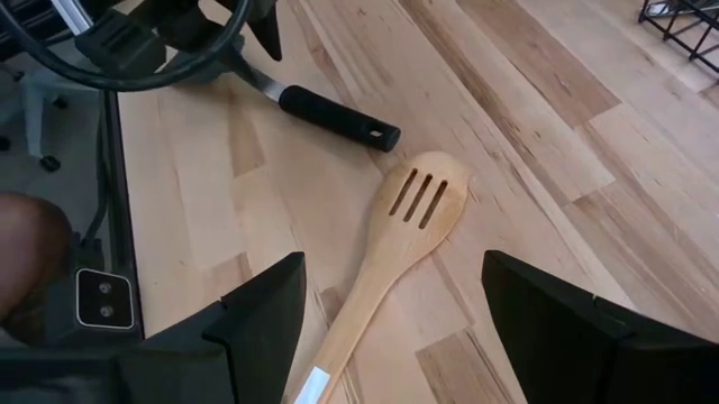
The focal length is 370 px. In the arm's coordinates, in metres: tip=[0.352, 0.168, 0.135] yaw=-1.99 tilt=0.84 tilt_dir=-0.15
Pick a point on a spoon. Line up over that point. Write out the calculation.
Spoon: pixel (416, 213)
Spot straight below the gripper: (449, 323)
Gap right in the image ≈ -0.016 m
Gap up in the image ≈ 0.076 m
Image right, in the arm's axes = (cos(yaw), sin(yaw)) = (cos(-1.99), sin(-1.99)) = (-0.407, -0.913)
Image up, in the arm's axes = (-sin(yaw), cos(yaw)) = (0.913, -0.407)
Move = gap right * image right + gap up * image up = -0.016 * (-0.407, -0.913) + 0.076 * (0.913, -0.407) = (0.076, -0.016) m
New position = tip + move = (0.352, 0.168) + (0.076, -0.016) = (0.428, 0.152) m
Length of the move = sqrt(0.076^2 + (-0.016)^2) = 0.078 m
Lined up to begin with (within 0.02 m)? 0.078 >= 0.02, so no
